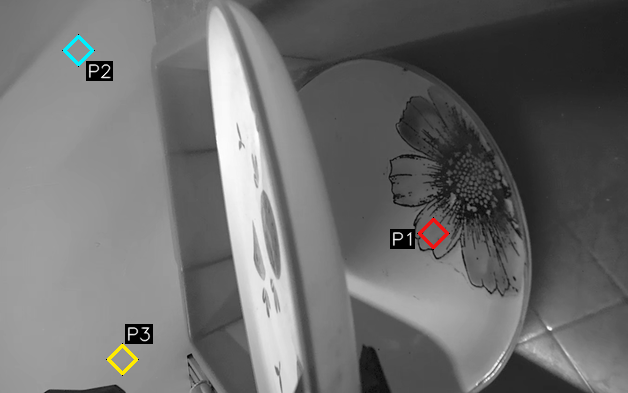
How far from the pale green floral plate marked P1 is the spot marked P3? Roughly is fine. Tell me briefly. About 0.71 m, straight-line.
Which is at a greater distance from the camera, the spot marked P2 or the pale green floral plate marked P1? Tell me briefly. The spot marked P2 is more distant.
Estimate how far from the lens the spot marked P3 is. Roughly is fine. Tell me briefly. I'd say 0.66 m.
